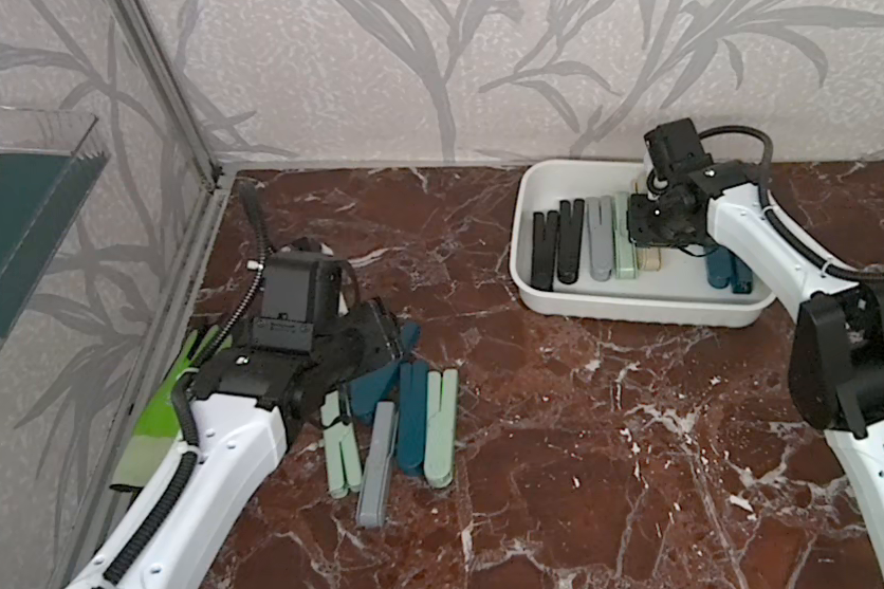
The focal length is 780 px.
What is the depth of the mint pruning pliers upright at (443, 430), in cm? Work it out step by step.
Edges: (443, 373), (443, 486)
Physical size ≈ 13.8 cm
Size in the image = 486 - 373 = 113 px
Depth = focal length * physical size / size in the image = 780 * 13.8 / 113 = 95.3 cm
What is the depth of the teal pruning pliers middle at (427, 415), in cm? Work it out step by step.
Edges: (425, 466), (429, 364)
Physical size ≈ 12.8 cm
Size in the image = sqrt((429 - 425)^2 + (466 - 364)^2) = 102 px
Depth = focal length * physical size / size in the image = 780 * 12.8 / 102 = 97.9 cm
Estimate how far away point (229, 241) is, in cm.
115.1
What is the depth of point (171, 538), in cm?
46.2
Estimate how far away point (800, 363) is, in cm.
69.3
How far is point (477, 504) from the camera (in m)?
0.893
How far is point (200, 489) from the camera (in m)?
0.493
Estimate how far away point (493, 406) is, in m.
0.973
